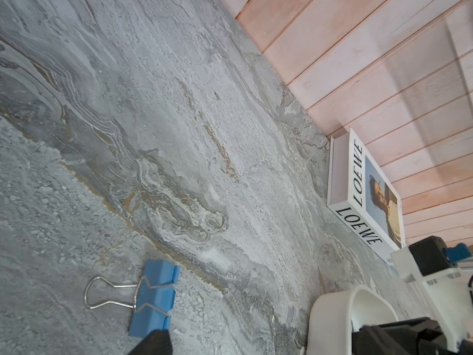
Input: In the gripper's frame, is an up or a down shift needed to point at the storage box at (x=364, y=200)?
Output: down
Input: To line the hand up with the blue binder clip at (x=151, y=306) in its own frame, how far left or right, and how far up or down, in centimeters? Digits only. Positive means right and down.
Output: (-7.9, +4.5)
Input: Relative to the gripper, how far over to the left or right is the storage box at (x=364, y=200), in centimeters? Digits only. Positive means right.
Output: +18.4
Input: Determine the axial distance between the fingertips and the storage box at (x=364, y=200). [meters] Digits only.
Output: 0.324
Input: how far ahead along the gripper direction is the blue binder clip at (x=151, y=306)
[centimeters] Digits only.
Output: 5.3
